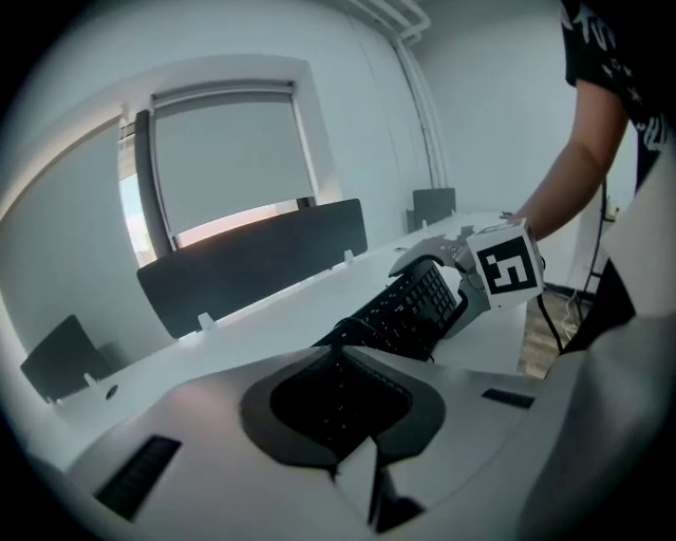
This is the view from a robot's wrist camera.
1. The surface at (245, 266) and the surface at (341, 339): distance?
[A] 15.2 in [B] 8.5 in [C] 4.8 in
A
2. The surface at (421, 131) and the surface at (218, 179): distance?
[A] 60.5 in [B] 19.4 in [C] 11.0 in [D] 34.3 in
A
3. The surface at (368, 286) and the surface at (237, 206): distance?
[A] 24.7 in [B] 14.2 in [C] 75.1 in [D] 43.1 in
A
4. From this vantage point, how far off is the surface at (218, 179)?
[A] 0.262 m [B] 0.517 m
B
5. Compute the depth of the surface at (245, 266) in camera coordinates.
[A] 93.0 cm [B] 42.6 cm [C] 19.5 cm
B
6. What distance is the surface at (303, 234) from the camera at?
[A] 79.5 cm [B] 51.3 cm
B
